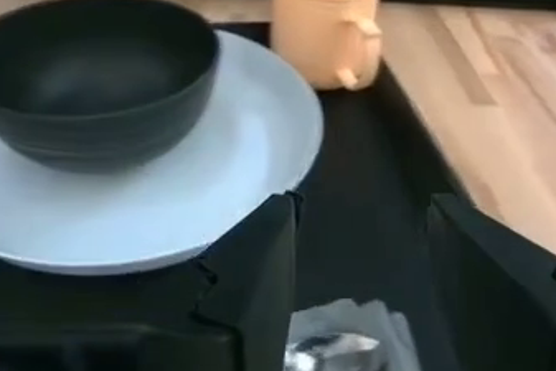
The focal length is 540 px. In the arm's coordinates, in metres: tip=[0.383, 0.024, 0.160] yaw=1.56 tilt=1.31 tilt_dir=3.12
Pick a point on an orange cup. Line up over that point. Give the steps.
Orange cup: pixel (325, 18)
Where the gripper would land: below the image
Error right in the image ≈ -0.002 m
Error up in the image ≈ 0.300 m
Image right, in the arm's axes = (cos(yaw), sin(yaw)) = (cos(1.56), sin(1.56)) = (0.011, 1.000)
Image up, in the arm's axes = (-sin(yaw), cos(yaw)) = (-1.000, 0.011)
Move = error right × image right + error up × image up = -0.002 × (0.011, 1.000) + 0.300 × (-1.000, 0.011) = (-0.300, 0.001) m
Target = tip + move = (0.383, 0.024) + (-0.300, 0.001) = (0.083, 0.025) m
Distance to move = √((-0.300)² + 0.001²) = 0.300 m
Already lined up (within 0.02 m)? 0.300 ≥ 0.02, so no
